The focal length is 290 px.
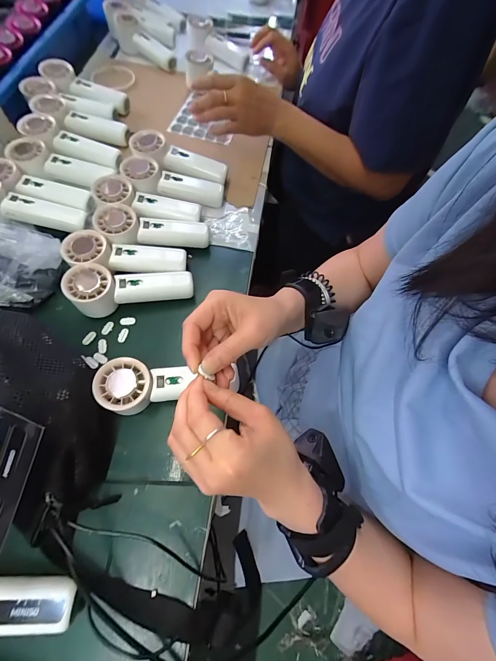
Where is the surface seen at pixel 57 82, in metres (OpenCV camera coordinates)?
(-0.351, -0.457, 0.528)

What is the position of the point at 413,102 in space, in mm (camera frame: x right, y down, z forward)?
(240, -331, 418)

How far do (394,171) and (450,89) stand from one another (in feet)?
0.388

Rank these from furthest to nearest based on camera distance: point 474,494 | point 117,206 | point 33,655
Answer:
point 117,206 → point 33,655 → point 474,494

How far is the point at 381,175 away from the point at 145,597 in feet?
2.161

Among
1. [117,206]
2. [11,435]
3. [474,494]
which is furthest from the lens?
[117,206]

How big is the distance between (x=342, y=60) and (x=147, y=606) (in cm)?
76.1

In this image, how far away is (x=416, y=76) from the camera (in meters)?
0.387

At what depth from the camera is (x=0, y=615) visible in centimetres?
24.4

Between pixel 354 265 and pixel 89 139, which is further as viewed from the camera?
pixel 89 139

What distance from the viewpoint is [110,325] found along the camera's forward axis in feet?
1.292

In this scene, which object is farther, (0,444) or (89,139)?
(89,139)

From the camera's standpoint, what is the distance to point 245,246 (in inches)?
18.10

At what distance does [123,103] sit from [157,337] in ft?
1.550

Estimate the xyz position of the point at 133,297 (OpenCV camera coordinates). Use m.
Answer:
(-0.154, -0.044, 0.386)

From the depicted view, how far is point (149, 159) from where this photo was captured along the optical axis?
1.490 ft

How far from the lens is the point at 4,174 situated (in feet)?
1.398

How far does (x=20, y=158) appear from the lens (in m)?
0.443

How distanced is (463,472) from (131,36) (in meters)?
0.947

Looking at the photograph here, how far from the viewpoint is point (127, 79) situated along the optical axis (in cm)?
63.5

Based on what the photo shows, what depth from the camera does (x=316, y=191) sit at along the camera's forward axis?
2.110ft

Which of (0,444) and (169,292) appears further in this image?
(169,292)

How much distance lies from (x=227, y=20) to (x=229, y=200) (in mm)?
647
